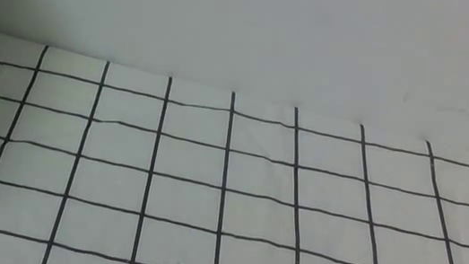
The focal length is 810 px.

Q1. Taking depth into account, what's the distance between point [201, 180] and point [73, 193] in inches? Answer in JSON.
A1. {"answer_in": 3.4}

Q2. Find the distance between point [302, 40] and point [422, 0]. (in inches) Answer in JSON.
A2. {"answer_in": 3.2}

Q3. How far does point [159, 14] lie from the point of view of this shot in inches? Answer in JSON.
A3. {"answer_in": 22.6}

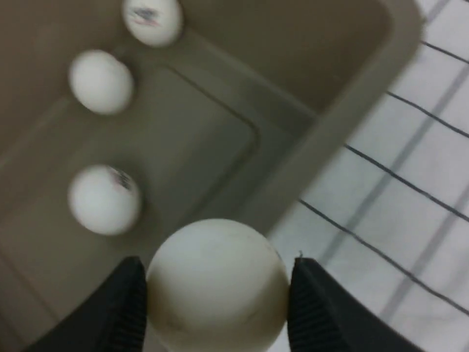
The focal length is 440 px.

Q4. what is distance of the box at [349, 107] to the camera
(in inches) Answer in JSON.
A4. {"answer_in": 7.1}

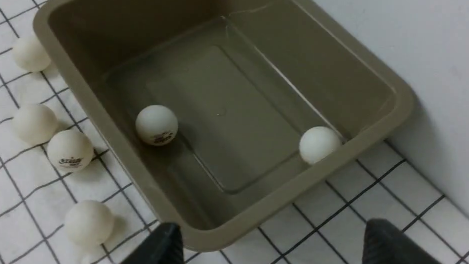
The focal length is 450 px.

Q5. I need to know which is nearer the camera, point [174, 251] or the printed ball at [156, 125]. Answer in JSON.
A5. {"answer": "point [174, 251]"}

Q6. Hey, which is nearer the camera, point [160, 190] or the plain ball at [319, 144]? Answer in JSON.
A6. {"answer": "point [160, 190]"}

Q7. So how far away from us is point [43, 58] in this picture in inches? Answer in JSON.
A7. {"answer_in": 20.0}

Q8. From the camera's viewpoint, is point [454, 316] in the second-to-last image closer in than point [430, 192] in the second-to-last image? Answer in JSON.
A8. {"answer": true}

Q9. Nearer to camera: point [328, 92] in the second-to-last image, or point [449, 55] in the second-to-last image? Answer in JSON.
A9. {"answer": "point [328, 92] in the second-to-last image"}

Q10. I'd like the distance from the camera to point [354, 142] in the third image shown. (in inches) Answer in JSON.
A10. {"answer_in": 13.6}

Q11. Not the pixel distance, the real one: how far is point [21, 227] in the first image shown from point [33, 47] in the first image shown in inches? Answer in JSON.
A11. {"answer_in": 7.1}

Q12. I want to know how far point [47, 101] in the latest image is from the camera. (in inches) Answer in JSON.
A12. {"answer_in": 19.9}

